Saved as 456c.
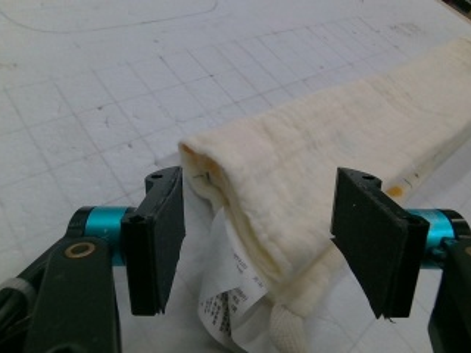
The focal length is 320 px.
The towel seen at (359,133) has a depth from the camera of seventeen centimetres.
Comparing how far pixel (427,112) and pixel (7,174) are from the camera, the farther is pixel (427,112).
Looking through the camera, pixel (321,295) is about twelve centimetres away.
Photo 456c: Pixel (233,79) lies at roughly nineteen centimetres from the camera.
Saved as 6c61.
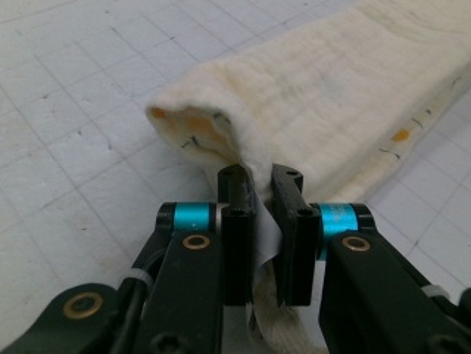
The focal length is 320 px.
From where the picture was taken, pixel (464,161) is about fourteen centimetres away.
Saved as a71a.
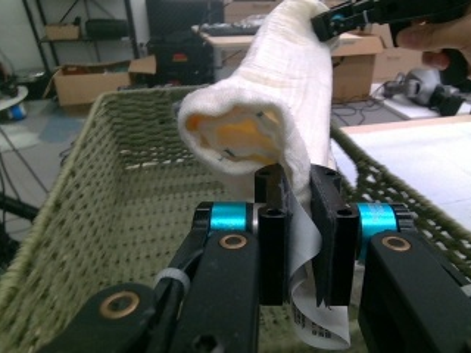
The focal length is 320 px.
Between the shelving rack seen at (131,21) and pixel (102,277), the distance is two hundred ninety-four centimetres.
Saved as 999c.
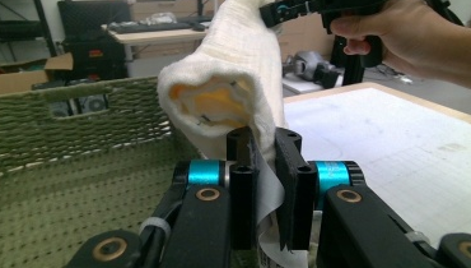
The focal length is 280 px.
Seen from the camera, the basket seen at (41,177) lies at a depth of forty centimetres.
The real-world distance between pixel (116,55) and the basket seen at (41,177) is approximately two hundred forty-six centimetres.
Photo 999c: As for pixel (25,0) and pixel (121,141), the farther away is pixel (25,0).
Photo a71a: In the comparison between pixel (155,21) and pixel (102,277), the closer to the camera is pixel (102,277).
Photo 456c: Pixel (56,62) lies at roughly sixteen centimetres from the camera.
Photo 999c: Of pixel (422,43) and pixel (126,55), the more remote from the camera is pixel (126,55).
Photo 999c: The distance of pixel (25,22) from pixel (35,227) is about two hundred eighty-three centimetres.
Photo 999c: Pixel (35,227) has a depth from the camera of thirty-two centimetres.
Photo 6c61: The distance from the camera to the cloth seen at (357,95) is fourteen centimetres.
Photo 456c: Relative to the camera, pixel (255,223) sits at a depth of eleven centimetres.
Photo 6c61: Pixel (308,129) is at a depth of eleven centimetres.
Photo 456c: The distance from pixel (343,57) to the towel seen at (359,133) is ten centimetres.
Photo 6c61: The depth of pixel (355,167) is twelve centimetres.
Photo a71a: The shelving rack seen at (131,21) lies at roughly two hundred seventy-eight centimetres from the camera.
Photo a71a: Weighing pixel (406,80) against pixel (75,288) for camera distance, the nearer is pixel (75,288).
